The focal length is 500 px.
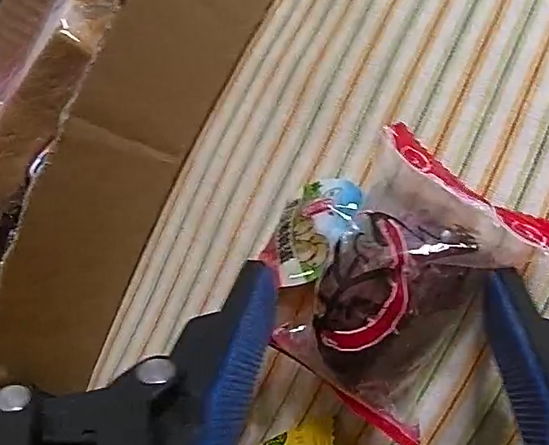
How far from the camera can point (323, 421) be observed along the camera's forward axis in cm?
14.5

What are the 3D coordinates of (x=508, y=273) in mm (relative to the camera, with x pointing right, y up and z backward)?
(51, -13, -103)

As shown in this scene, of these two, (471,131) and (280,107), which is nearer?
(471,131)

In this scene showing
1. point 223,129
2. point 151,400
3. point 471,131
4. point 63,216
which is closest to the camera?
point 151,400

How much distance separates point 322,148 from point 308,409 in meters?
0.085

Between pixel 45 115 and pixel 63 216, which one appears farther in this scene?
pixel 45 115

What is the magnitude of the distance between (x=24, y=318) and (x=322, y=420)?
0.113 metres

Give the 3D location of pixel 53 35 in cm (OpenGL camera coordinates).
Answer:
(-9.7, 7.4, -18.7)

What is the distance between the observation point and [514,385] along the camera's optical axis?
86mm

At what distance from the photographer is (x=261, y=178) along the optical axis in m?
0.177

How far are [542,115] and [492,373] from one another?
7.2 centimetres

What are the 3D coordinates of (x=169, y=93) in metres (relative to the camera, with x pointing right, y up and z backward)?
(-0.040, 0.046, -0.178)

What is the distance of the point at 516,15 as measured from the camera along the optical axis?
0.129 metres

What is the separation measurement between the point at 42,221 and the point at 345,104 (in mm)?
112

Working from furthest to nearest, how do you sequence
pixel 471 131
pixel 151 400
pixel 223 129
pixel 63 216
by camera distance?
1. pixel 223 129
2. pixel 63 216
3. pixel 471 131
4. pixel 151 400

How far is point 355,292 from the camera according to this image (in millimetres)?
107

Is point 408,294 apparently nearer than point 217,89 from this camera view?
Yes

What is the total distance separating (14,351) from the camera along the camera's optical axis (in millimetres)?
173

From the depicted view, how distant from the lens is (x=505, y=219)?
0.366 feet

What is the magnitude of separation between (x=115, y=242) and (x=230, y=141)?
61mm

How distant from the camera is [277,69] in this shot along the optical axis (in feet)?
0.602

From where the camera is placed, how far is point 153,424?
0.073 meters

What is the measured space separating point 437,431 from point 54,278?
14.0cm
